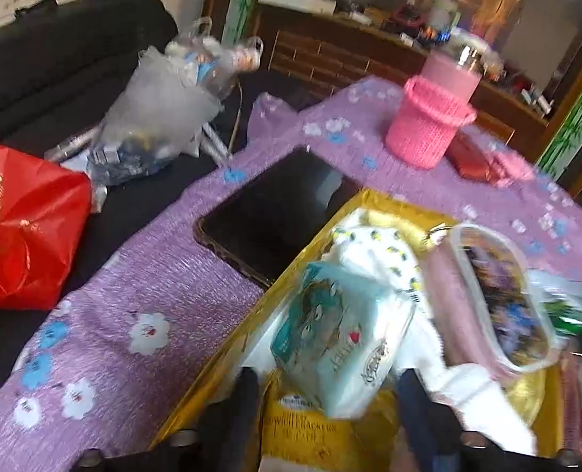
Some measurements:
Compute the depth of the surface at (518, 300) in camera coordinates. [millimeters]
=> In this image, the depth of the surface at (518, 300) is roughly 159 mm.
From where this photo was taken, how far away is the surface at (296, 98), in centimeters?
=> The camera sees the surface at (296, 98) at a depth of 108.3 cm.
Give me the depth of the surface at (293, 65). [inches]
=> The surface at (293, 65) lies at roughly 46.3 in from the camera.
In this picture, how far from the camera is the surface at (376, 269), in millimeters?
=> From where the picture was taken, the surface at (376, 269) is about 164 mm away.
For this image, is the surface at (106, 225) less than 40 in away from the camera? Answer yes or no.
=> Yes
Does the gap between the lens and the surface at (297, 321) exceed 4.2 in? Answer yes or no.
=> Yes
